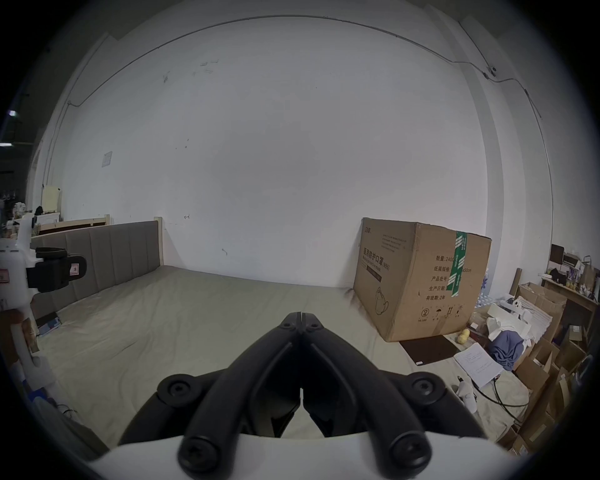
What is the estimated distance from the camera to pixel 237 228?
1.16 metres

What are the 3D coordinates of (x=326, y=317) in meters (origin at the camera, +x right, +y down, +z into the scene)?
(0.127, 0.367, 0.793)

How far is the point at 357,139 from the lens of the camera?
106.4 centimetres

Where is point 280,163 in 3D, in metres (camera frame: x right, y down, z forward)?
(-0.127, -0.504, 1.099)

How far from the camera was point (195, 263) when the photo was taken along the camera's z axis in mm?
1192

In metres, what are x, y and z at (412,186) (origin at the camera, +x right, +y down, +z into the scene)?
(0.830, -0.398, 1.103)

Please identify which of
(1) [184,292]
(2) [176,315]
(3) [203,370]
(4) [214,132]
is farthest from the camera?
(4) [214,132]

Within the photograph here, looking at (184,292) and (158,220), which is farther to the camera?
(158,220)

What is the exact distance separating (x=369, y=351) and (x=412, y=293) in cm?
27.1

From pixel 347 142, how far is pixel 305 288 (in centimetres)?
102.2

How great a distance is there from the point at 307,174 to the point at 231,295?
86.9 centimetres

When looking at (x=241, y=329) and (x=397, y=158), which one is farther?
(x=397, y=158)

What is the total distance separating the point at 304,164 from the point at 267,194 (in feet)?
1.02

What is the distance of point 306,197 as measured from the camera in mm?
1132

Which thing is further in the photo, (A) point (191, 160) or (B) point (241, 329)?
(A) point (191, 160)

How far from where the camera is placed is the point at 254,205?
1.14 meters

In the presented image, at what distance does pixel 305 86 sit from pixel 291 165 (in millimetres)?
670

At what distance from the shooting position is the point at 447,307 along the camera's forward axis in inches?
22.60

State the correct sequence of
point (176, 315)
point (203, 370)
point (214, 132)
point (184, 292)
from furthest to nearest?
point (214, 132) > point (184, 292) > point (176, 315) > point (203, 370)

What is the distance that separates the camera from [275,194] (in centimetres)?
112.9

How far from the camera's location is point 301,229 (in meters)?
1.16

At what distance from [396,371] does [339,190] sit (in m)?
1.03

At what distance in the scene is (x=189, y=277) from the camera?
1.05 m
